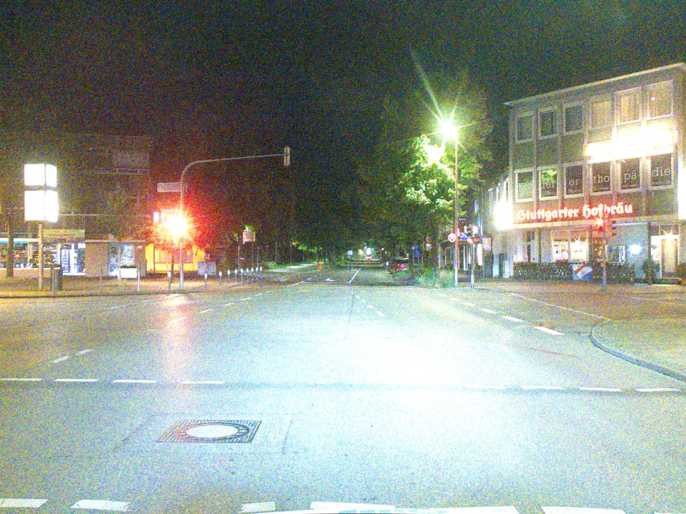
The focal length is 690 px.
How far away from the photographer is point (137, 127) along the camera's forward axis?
57.2m

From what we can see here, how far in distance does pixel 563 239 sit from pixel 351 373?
37.0 metres

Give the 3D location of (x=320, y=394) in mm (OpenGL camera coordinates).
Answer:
(-248, -1450, -7654)

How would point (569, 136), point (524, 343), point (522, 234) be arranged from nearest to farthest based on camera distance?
point (524, 343) → point (569, 136) → point (522, 234)

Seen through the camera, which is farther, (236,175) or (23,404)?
(236,175)

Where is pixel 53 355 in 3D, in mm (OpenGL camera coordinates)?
(-4401, -1427, -10636)

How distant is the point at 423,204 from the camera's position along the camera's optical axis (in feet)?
128

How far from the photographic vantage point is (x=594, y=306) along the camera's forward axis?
22.3 m

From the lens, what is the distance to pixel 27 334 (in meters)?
14.1

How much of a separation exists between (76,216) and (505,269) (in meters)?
31.4

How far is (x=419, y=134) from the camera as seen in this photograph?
138ft

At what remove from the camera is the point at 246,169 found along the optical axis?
61.9 metres

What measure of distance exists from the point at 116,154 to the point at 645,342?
46.9 m

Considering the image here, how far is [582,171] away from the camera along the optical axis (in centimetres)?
3705

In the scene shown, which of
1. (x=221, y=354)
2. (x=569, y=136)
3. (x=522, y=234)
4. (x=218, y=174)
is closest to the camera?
(x=221, y=354)

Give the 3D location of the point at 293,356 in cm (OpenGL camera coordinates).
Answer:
(-78, -147, -1076)

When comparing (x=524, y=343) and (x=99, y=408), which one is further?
(x=524, y=343)

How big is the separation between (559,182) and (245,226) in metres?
30.0

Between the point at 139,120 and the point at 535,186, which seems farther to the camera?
the point at 139,120

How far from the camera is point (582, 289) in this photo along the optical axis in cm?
3057

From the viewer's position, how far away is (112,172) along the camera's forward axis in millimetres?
52222

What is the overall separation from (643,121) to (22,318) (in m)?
29.5

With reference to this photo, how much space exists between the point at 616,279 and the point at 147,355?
3274 cm
